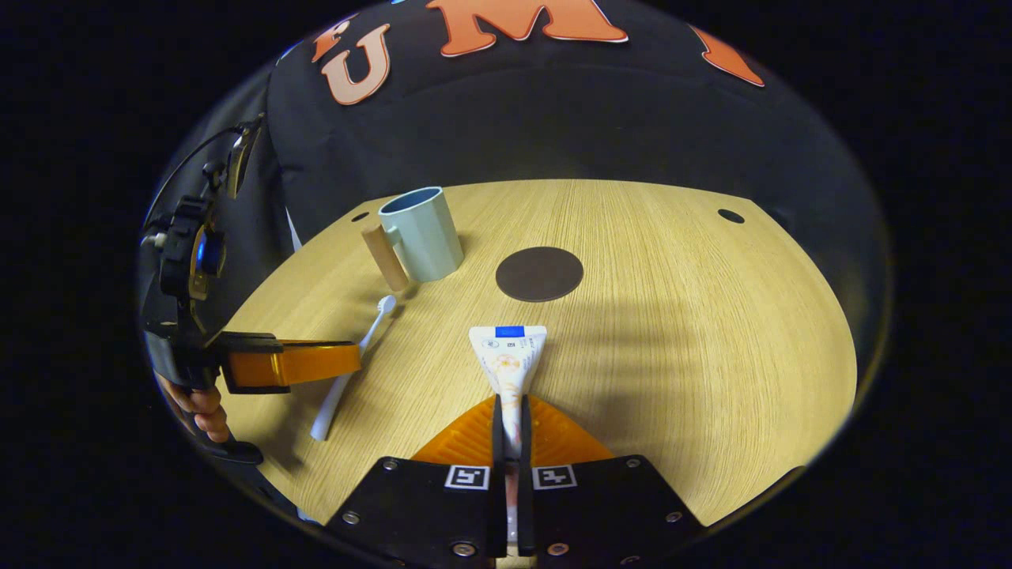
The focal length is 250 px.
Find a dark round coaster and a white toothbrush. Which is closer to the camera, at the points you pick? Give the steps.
Dark round coaster: at (539, 273), depth ≈ 24.2 cm
White toothbrush: at (325, 417), depth ≈ 13.9 cm
Comparison: 13.9 < 24.2
Closer: white toothbrush
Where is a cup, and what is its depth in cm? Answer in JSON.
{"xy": [413, 234], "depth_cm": 22.4}
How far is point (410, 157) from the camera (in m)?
0.497
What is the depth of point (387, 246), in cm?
20.4
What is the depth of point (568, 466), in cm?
6.3
